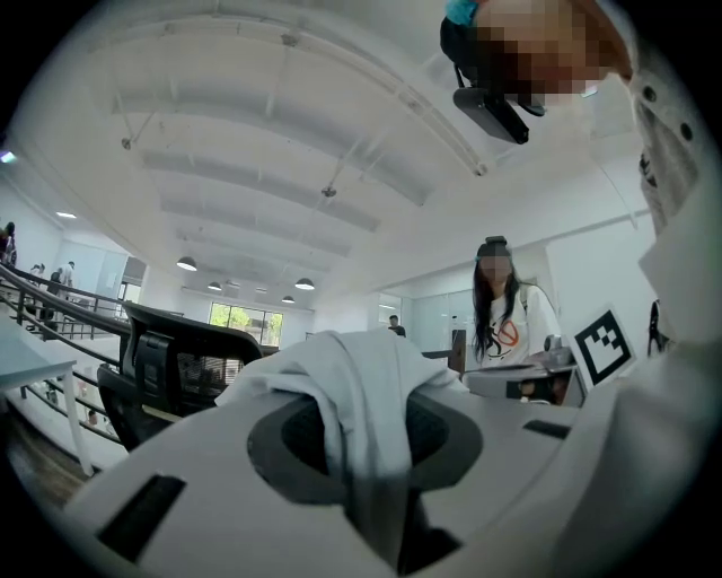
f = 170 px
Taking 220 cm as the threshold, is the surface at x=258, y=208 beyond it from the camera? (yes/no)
yes

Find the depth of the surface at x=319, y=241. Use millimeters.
4413 mm

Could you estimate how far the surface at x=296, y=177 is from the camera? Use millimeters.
2572 mm

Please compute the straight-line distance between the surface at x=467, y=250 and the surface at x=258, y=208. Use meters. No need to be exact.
4.07 m

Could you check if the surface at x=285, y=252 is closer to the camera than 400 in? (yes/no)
yes

